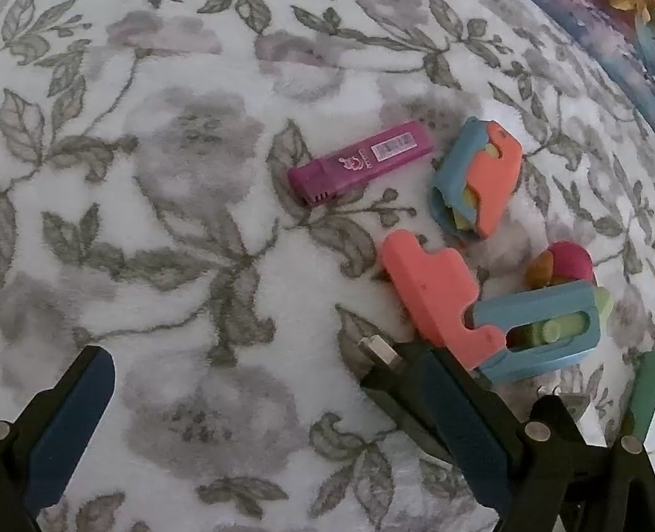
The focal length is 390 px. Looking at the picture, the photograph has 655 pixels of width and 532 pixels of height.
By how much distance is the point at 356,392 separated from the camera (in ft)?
0.54

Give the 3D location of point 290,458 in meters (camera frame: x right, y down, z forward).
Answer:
(-0.013, 0.083, 0.152)

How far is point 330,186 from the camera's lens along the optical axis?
0.562ft

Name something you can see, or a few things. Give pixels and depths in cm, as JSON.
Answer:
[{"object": "metal plug", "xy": [392, 371], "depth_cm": 15.3}]

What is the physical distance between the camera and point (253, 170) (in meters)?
0.17

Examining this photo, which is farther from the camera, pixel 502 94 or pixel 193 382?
pixel 502 94

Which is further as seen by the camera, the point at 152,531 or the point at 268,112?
the point at 268,112

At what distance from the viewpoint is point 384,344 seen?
0.535ft

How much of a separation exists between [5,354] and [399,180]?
0.678 ft

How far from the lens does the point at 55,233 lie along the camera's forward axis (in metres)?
0.14

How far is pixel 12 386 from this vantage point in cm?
12.1

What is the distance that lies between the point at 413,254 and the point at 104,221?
0.442ft

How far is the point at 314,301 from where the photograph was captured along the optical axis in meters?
0.17

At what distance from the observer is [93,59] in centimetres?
15.7

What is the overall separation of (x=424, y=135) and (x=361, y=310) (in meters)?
0.10

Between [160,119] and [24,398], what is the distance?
0.14m

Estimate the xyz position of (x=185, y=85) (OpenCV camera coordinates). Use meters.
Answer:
(-0.069, -0.091, 0.169)

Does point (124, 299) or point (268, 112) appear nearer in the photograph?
point (124, 299)
